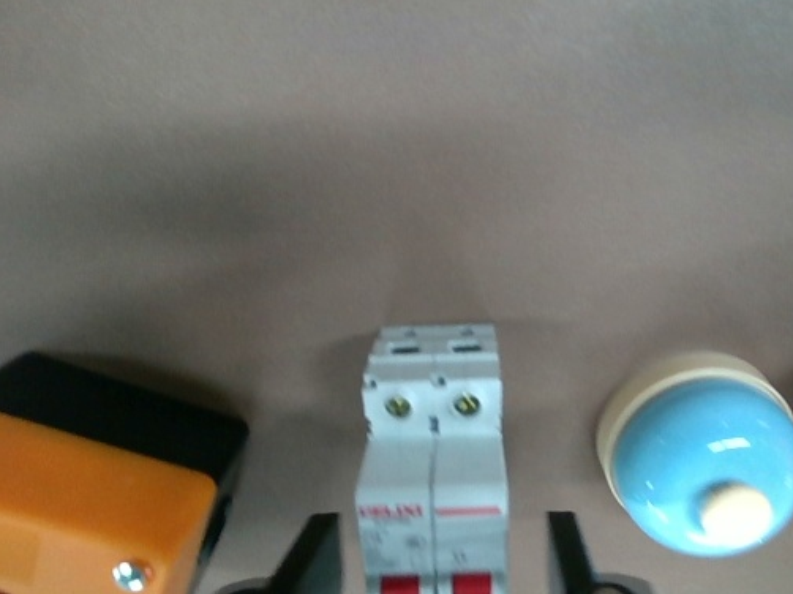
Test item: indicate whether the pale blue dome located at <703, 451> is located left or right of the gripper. right
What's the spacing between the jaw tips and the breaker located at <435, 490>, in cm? about 2.5 centimetres
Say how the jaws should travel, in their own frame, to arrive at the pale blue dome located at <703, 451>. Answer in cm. 7.3 centimetres to the right, 2.1 centimetres up and 1.0 centimetres forward
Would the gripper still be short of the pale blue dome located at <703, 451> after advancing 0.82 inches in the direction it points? no
